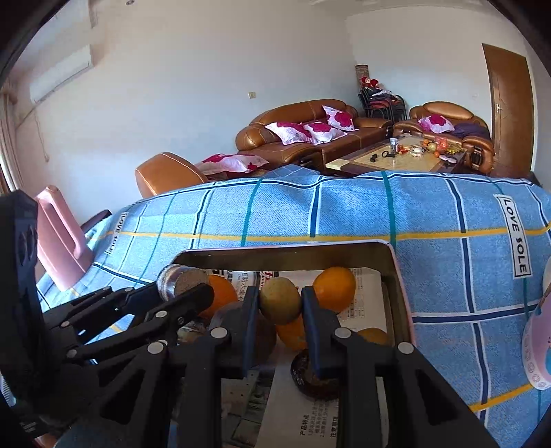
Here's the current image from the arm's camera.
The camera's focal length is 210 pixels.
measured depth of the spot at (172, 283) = 13 centimeters
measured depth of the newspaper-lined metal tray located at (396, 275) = 12 centimeters
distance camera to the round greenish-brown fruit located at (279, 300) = 11 centimeters
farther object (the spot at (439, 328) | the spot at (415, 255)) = the spot at (415, 255)
